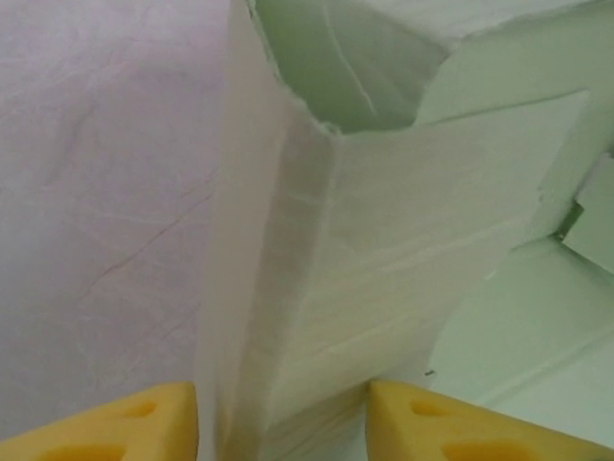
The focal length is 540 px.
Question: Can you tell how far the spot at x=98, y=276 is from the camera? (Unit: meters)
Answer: roughly 0.194 meters

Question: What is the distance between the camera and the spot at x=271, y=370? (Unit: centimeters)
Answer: roughly 7.5 centimeters

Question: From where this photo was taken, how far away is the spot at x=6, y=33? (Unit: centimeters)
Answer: roughly 22.6 centimeters

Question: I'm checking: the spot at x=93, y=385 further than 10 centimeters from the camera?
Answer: yes

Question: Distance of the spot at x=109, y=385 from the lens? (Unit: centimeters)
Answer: roughly 18.1 centimeters

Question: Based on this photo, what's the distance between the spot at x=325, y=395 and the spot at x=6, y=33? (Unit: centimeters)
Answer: roughly 22.3 centimeters

